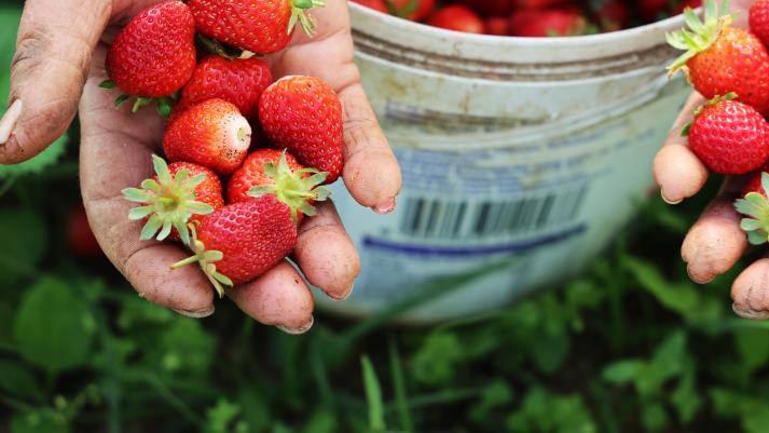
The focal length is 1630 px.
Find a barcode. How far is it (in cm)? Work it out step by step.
Position in the image: (489, 215)
Endpoints: (400, 221), (579, 208)
Size in pixels = sqrt((579 - 400)^2 + (221 - 208)^2) = 179 px
True size ≈ 7.3 cm
Depth = focal length * true size / size in pixels = 1630 * 7.3 / 179 = 66.5 cm
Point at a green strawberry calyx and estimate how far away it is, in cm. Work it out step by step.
Position in the image: (167, 202)
Endpoints: (139, 234), (202, 173)
Size in pixels = sqrt((202 - 139)^2 + (234 - 173)^2) = 88 px
True size ≈ 2.6 cm
Depth = focal length * true size / size in pixels = 1630 * 2.6 / 88 = 48.2 cm
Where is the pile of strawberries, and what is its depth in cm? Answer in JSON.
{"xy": [231, 120], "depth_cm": 50.1}
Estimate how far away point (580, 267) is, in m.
0.737
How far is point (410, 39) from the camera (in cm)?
56.7
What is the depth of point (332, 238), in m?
0.499
